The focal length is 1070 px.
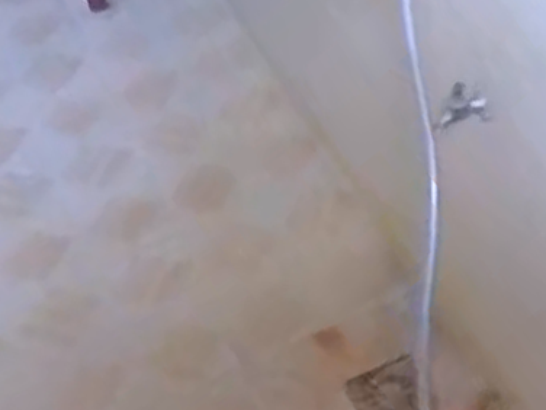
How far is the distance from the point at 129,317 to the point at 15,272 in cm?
29.9

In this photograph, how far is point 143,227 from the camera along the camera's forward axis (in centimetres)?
192.3

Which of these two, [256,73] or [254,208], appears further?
[256,73]

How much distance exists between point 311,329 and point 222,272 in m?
0.197

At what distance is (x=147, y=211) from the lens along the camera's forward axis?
194.3 cm

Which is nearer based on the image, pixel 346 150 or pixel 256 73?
pixel 346 150

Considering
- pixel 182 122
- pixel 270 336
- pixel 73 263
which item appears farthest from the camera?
pixel 182 122

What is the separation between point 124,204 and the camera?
2.004 metres

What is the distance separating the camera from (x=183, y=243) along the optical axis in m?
1.881

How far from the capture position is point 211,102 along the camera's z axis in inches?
85.18

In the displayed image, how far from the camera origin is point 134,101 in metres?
2.239

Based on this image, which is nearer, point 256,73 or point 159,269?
point 159,269

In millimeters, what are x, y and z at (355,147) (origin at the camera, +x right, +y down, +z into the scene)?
(140, -98, 1824)

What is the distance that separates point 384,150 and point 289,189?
188 mm

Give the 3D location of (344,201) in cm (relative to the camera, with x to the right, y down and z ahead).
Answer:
(12.1, -0.6, 180.5)

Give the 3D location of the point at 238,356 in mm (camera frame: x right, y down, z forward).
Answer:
(-53, 243, 1749)

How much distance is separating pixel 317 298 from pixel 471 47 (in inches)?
28.47

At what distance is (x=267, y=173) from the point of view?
192.2 cm

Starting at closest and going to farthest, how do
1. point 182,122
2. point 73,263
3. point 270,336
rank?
point 270,336
point 73,263
point 182,122

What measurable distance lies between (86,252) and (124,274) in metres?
0.106

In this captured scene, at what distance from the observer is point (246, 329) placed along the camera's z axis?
5.794 ft

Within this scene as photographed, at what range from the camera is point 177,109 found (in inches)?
85.85

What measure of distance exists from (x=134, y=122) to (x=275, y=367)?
2.313 feet
